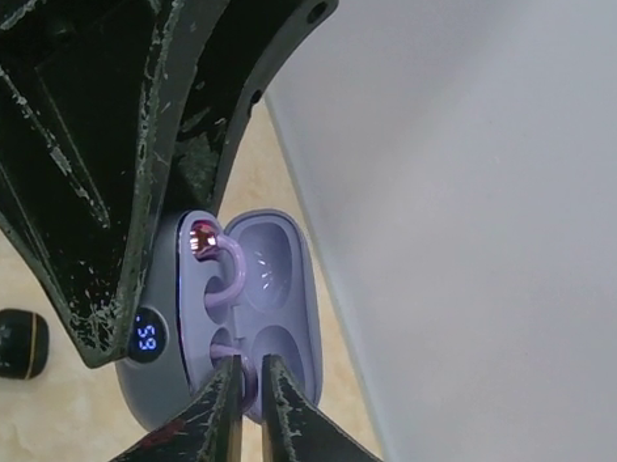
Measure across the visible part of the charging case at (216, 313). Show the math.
Actual size ≈ 5.1 cm
Edge pixels: (134, 326), (315, 299)
Apparent size = √((315 - 134)² + (326 - 299)²) = 183 px
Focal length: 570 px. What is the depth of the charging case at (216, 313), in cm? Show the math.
Depth = focal length × actual size / apparent size = 570 × 5.1 / 183 = 15.9 cm
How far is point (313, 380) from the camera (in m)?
0.16
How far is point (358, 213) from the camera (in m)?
0.71
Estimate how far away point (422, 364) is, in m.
0.66
